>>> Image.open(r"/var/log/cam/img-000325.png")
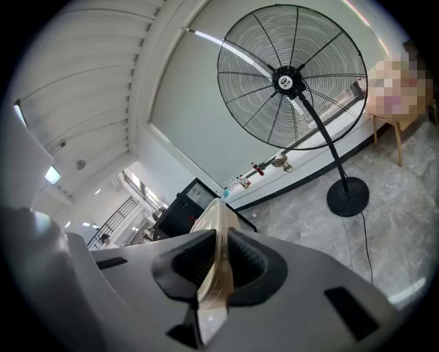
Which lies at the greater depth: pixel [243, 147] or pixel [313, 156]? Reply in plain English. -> Out of pixel [243, 147] and pixel [313, 156], the one further from the camera is pixel [243, 147].
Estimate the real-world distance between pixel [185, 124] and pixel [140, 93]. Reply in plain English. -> Pixel [185, 124] and pixel [140, 93] sit about 3.6 feet from each other.
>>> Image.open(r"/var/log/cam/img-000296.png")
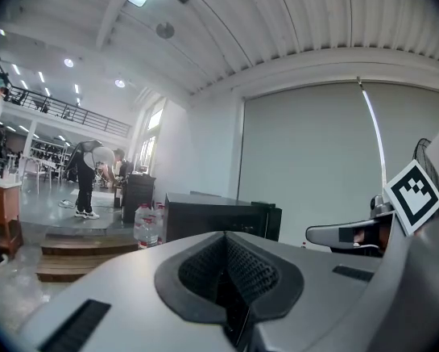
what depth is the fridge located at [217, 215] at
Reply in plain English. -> By my estimate, the fridge located at [217, 215] is 1.4 feet from the camera.
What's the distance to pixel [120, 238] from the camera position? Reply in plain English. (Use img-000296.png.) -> Pixel [120, 238] has a depth from the camera of 4.5 feet.
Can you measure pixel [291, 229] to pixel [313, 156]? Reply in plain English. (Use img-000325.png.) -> Pixel [291, 229] and pixel [313, 156] are 2.8 feet apart.
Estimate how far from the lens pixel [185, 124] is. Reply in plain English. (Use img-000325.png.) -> The estimated depth of pixel [185, 124] from the camera is 5.6 feet.
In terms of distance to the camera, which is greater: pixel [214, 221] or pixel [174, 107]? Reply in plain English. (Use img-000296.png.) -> Of pixel [214, 221] and pixel [174, 107], the one farther from the camera is pixel [174, 107].
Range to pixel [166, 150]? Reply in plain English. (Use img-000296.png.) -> The scene depth at pixel [166, 150] is 9.4 feet.
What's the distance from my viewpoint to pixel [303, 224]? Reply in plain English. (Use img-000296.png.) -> The distance between the lens and pixel [303, 224] is 4.0 feet.
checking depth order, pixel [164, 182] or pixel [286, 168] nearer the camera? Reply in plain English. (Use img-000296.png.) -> Of pixel [164, 182] and pixel [286, 168], the shallower in depth is pixel [286, 168].
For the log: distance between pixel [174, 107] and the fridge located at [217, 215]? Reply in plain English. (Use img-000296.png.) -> The fridge located at [217, 215] lies at a distance from pixel [174, 107] of about 12.0 feet.
